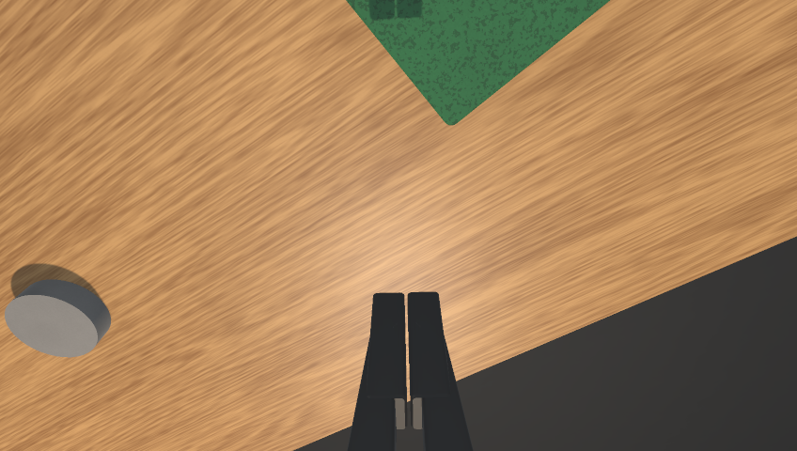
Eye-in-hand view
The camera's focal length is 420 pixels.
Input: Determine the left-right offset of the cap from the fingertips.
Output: Left 203 mm.
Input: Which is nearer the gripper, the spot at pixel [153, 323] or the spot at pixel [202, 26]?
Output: The spot at pixel [202, 26].
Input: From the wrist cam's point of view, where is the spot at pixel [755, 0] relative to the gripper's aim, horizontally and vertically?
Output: Right 154 mm, up 71 mm.
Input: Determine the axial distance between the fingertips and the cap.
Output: 94 mm.
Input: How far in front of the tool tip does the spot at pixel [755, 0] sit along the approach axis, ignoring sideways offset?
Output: 118 mm.
